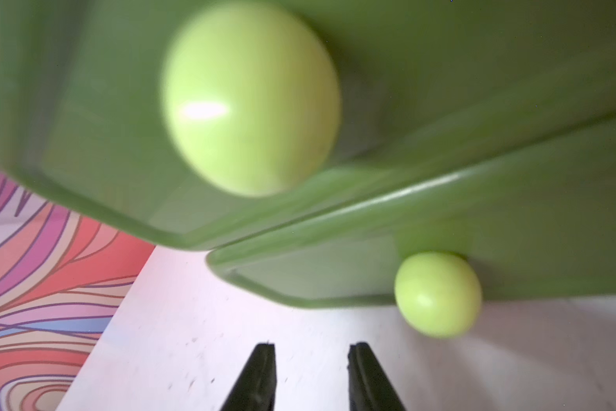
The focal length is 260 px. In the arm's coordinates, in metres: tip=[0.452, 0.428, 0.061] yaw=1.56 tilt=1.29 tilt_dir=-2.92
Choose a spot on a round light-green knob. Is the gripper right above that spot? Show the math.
Round light-green knob: pixel (437, 286)
Going straight down, the gripper lands at: (377, 381)
Error right in the image ≈ 0.047 m
Error up in the image ≈ 0.011 m
Image right, in the arm's axes = (cos(yaw), sin(yaw)) = (cos(1.56), sin(1.56)) = (0.011, 1.000)
Image up, in the arm's axes = (-sin(yaw), cos(yaw)) = (-1.000, 0.011)
Move = error right · image right + error up · image up = 0.047 · (0.011, 1.000) + 0.011 · (-1.000, 0.011) = (-0.010, 0.047) m
New position = tip + move = (0.452, 0.428) + (-0.010, 0.047) = (0.442, 0.475) m
Length of the move = √((-0.010)² + 0.047²) = 0.048 m
Lined up (within 0.02 m)? 0.048 ≥ 0.02, so no
